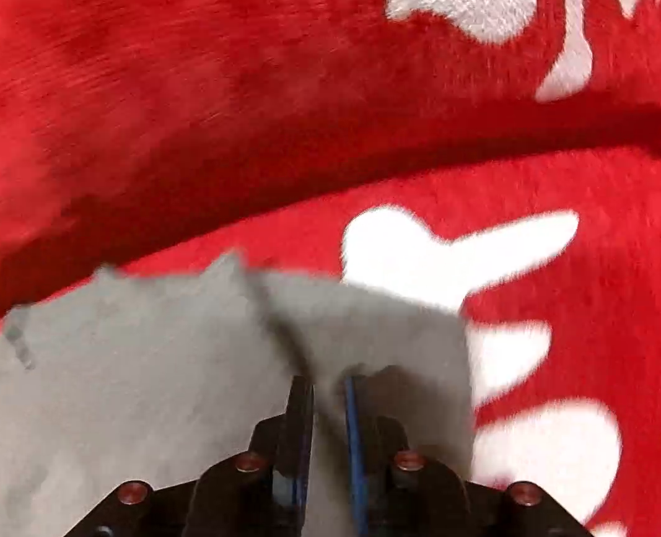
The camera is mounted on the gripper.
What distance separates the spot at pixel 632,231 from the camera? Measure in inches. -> around 6.2 inches
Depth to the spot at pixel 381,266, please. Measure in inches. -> around 7.4 inches
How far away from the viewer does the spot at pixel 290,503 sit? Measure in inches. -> around 2.5 inches
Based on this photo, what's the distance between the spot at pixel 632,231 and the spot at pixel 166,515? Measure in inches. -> around 9.0 inches
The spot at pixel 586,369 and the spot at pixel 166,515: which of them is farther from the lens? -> the spot at pixel 586,369
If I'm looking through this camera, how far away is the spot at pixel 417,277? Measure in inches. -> around 7.1 inches
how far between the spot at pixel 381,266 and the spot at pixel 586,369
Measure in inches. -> around 4.6 inches
